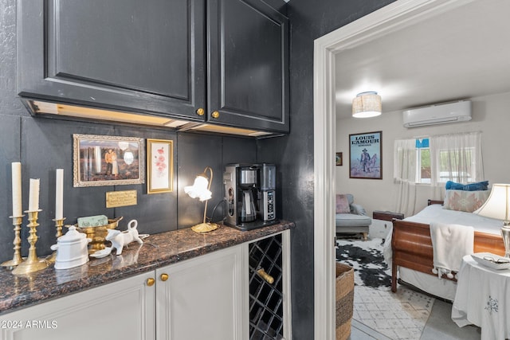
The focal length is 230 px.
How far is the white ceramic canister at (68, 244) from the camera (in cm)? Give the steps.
Endpoints: (71, 225), (70, 268)
True size ≈ 16.6 cm
Size in the image = √((71 - 70)² + (268 - 225)²) = 43 px
Distance = focal length × true size / size in the image = 230 × 16.6 / 43 = 88.8 cm
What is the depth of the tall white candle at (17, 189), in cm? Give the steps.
Endpoints: (16, 161), (17, 217)
True size ≈ 21.3 cm
Size in the image = √((17 - 16)² + (217 - 161)²) = 56 px
Distance = focal length × true size / size in the image = 230 × 21.3 / 56 = 87.5 cm
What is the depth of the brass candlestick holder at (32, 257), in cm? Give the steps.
Endpoints: (39, 210), (23, 275)
True size ≈ 25.6 cm
Size in the image = √((39 - 23)² + (275 - 210)²) = 67 px
Distance = focal length × true size / size in the image = 230 × 25.6 / 67 = 87.9 cm
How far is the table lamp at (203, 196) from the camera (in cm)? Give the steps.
Endpoints: (205, 168), (211, 231)
True size ≈ 38.3 cm
Size in the image = √((211 - 205)² + (231 - 168)²) = 63 px
Distance = focal length × true size / size in the image = 230 × 38.3 / 63 = 139.8 cm
